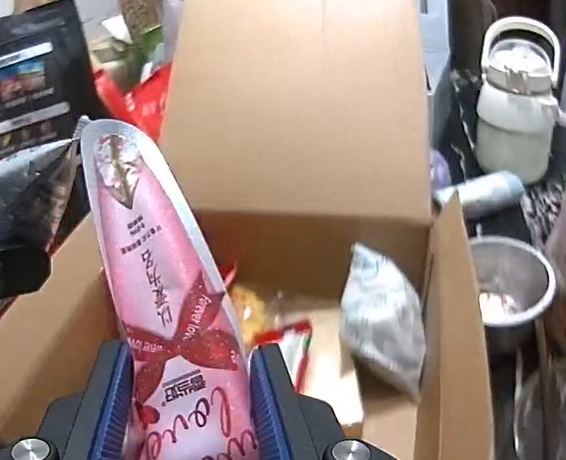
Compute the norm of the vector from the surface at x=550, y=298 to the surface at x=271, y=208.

22.9 cm.

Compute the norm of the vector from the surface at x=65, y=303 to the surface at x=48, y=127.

16.4 cm.

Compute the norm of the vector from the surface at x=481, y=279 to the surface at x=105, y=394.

38.7 cm.

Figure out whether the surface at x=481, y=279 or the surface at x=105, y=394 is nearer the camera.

The surface at x=105, y=394.

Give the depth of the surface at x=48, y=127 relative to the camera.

38.3 cm.

